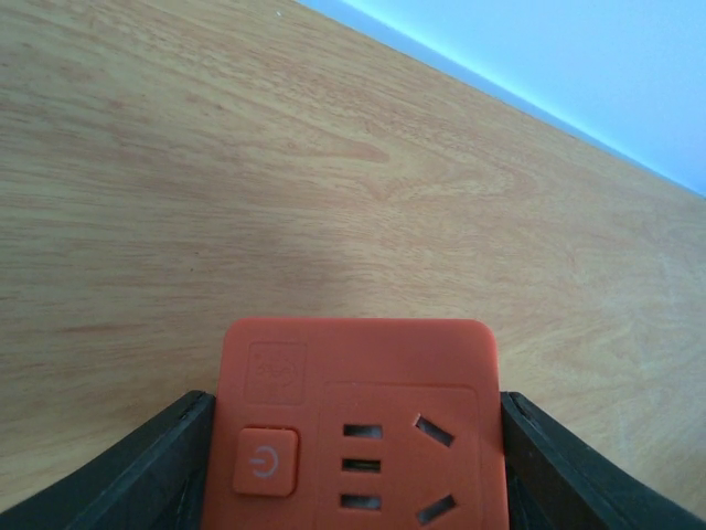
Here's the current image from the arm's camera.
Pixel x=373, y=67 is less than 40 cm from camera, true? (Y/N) Y
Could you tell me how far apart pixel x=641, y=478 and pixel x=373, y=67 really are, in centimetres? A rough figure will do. ~33 cm
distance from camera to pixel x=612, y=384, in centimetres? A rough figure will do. ~31 cm
